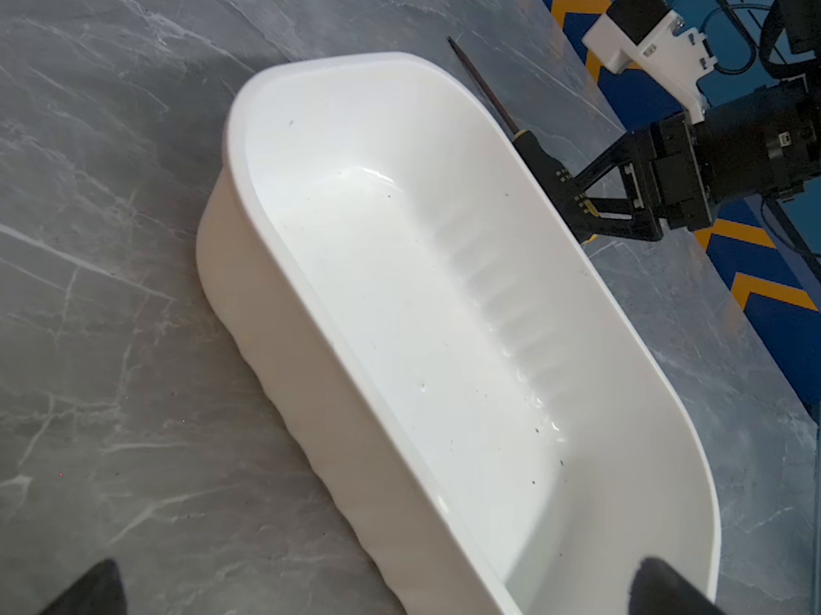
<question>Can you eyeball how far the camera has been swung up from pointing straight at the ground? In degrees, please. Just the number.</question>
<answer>48</answer>
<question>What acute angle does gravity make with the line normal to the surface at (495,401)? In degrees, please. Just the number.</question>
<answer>1</answer>
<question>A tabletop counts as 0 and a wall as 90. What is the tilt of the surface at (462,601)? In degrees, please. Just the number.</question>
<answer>81</answer>
